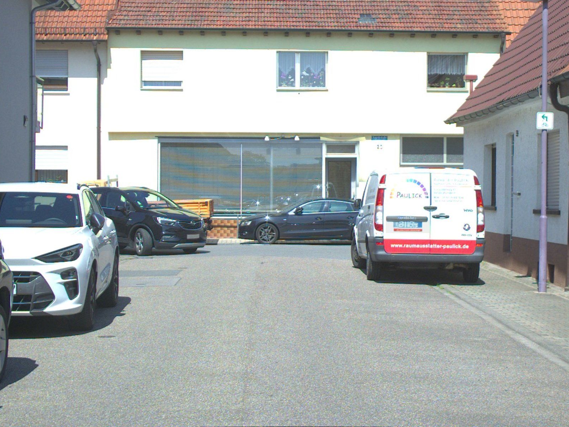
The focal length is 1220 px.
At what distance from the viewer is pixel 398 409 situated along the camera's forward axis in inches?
337

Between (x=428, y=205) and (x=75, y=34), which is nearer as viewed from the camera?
(x=428, y=205)

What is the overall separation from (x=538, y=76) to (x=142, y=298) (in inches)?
347

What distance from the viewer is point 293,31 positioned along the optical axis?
125ft

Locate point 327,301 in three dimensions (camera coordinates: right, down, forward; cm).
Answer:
(59, 119, 1660)

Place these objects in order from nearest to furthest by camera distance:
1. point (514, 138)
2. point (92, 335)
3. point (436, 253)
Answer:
point (92, 335) < point (436, 253) < point (514, 138)

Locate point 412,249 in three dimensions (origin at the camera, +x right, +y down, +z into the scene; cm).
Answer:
(204, 57, 1944)

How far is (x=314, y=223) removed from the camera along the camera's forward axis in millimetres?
35437

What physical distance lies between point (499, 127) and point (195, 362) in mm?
16194

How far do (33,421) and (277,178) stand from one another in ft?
100

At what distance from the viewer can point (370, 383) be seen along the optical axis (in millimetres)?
9657

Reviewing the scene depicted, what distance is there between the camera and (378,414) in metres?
8.35

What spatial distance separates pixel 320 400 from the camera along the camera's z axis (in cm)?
875

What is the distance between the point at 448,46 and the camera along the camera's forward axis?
3817 centimetres

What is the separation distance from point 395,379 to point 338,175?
2923 cm

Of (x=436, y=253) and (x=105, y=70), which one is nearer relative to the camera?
(x=436, y=253)

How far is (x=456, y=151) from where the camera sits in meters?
38.6

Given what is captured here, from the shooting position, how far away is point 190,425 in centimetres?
784

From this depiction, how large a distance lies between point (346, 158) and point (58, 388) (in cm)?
2990

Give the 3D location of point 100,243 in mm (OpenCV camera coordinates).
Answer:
(-1984, 323, 13157)

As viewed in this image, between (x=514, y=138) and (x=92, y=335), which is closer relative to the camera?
(x=92, y=335)

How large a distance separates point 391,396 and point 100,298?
4.83 metres

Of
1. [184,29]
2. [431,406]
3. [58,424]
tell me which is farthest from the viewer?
[184,29]
